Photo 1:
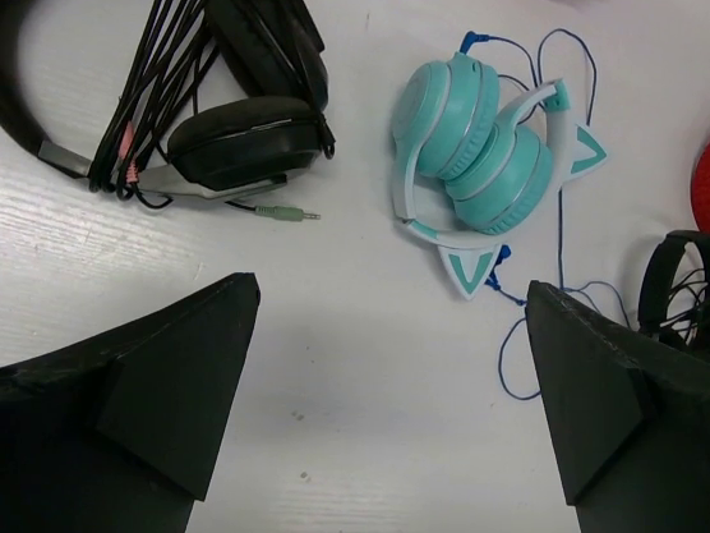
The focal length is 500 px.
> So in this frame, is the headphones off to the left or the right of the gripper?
left
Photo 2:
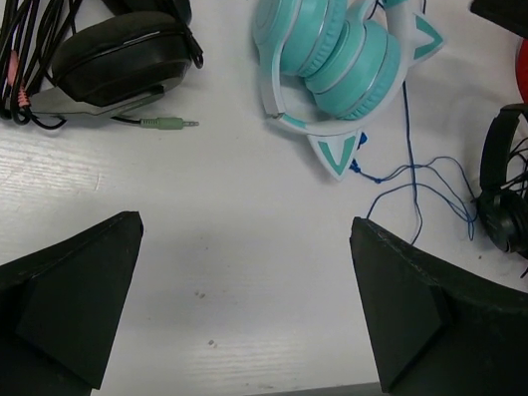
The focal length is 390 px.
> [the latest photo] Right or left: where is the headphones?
right
